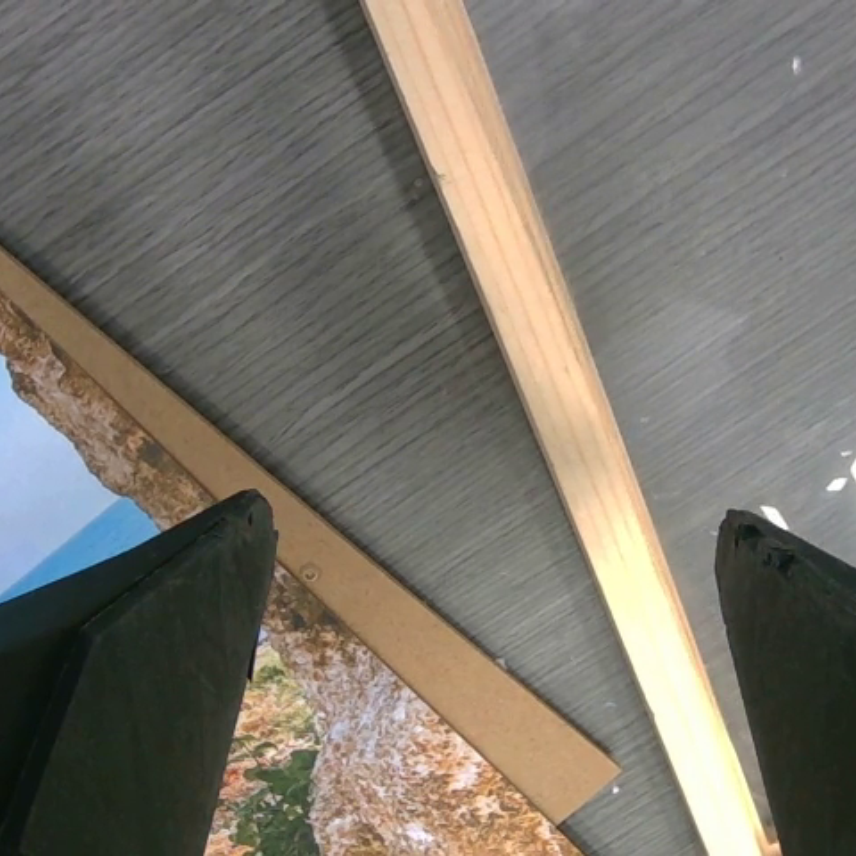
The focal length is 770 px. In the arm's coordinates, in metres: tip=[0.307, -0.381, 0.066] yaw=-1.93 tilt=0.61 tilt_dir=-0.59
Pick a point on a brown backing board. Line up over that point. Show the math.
Brown backing board: pixel (555, 765)
Going straight down, the gripper lands at: (465, 444)
Offset right in the image ≈ 0.027 m
Offset up in the image ≈ -0.102 m
Image right, in the arm's axes = (cos(yaw), sin(yaw)) = (cos(-1.93), sin(-1.93)) = (-0.352, -0.936)
Image up, in the arm's axes = (-sin(yaw), cos(yaw)) = (0.936, -0.352)
Move = offset right * image right + offset up * image up = 0.027 * (-0.352, -0.936) + (-0.102) * (0.936, -0.352) = (-0.105, 0.011) m
New position = tip + move = (0.307, -0.381) + (-0.105, 0.011) = (0.202, -0.370) m
Distance to move = sqrt((-0.105)^2 + 0.011^2) = 0.106 m
Already lined up (within 0.02 m)? 0.106 >= 0.02, so no
